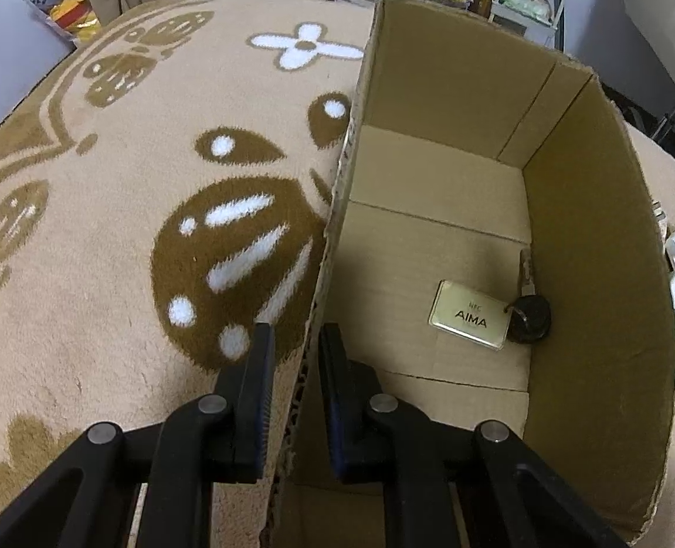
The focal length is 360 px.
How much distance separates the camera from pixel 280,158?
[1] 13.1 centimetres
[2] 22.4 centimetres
2

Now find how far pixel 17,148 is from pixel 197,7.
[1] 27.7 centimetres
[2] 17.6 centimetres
1

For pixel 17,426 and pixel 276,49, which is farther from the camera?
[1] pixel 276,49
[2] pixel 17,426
1

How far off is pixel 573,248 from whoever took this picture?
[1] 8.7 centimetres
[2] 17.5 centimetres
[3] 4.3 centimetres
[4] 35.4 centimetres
2

